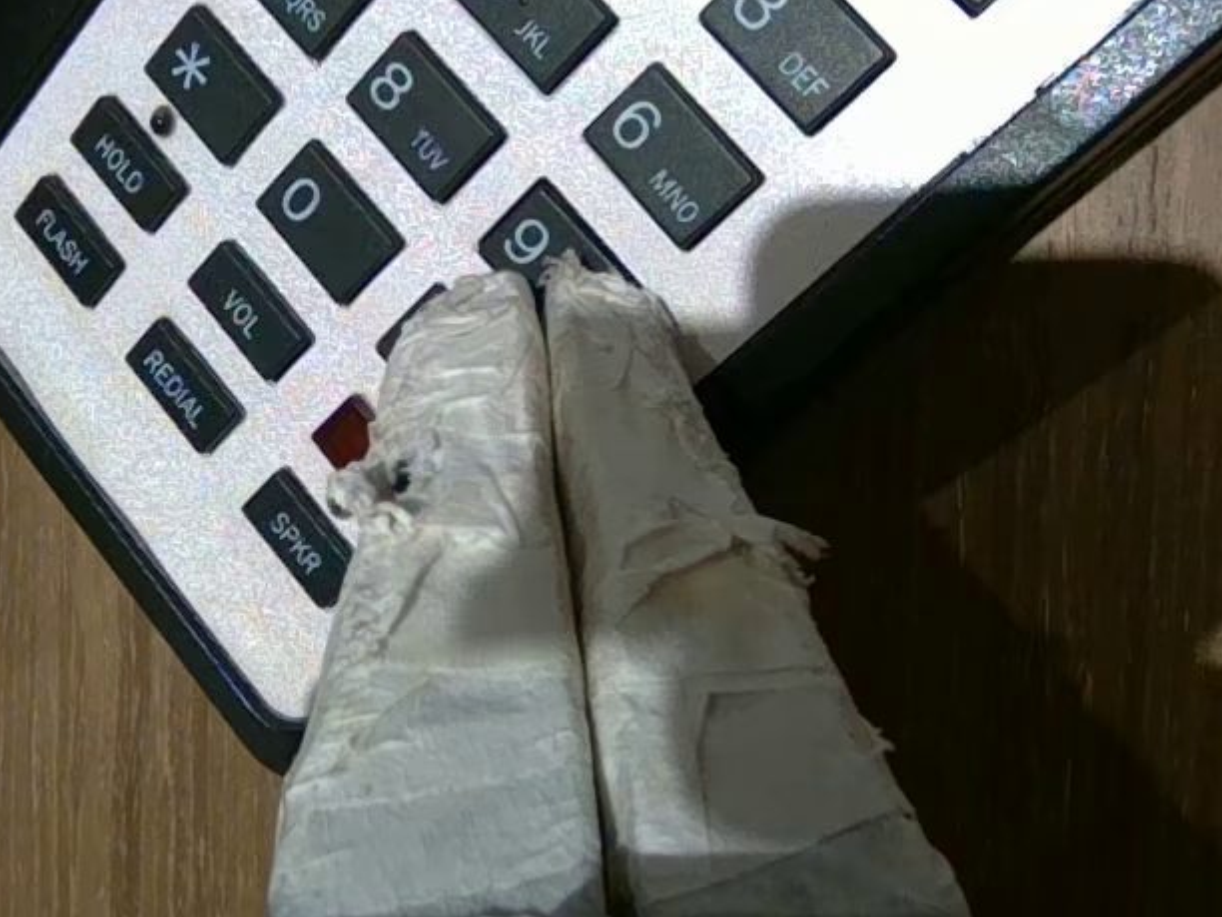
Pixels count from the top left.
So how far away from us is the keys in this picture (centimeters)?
About 12.4 centimeters.
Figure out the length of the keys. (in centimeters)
It's 1.4 centimeters long.
